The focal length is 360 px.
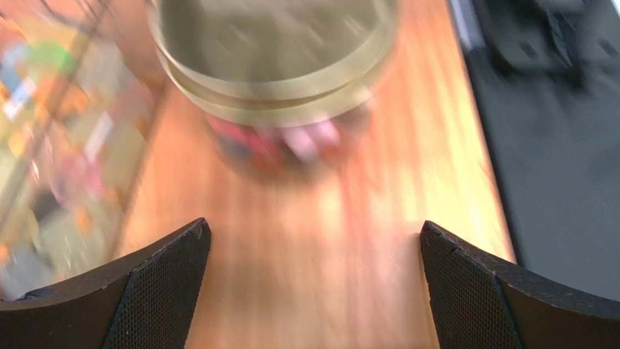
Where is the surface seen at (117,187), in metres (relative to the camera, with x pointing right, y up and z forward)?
(-0.087, -0.006, 0.163)

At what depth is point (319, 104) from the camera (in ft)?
0.357

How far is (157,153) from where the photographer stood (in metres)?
0.176

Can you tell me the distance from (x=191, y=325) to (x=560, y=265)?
15.2 centimetres

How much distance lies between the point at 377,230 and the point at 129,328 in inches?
3.98

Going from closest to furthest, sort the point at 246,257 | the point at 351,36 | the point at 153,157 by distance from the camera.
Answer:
1. the point at 351,36
2. the point at 246,257
3. the point at 153,157

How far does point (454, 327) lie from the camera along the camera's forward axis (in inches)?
4.51

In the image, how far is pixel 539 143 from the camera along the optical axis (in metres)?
0.171

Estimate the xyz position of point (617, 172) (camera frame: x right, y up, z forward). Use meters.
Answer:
(0.141, 0.001, 0.161)

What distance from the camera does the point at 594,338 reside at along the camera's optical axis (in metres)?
0.057

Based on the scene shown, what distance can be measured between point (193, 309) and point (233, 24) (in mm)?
102

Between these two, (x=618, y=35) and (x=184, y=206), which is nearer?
(x=184, y=206)

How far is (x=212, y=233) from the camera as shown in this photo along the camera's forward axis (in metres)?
0.157

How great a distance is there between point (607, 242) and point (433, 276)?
0.261ft

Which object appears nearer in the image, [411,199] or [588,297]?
[588,297]

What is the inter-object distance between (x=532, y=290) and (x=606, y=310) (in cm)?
1.5

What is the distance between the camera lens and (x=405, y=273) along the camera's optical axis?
0.483 feet

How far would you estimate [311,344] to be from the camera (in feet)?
0.447

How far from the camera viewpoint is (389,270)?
0.485 ft

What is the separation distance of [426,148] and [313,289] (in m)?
0.086

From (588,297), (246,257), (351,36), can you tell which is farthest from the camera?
(246,257)

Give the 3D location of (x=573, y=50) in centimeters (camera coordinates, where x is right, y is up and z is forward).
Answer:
(13.9, 6.5, 18.8)

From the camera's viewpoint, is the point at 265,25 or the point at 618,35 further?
the point at 618,35
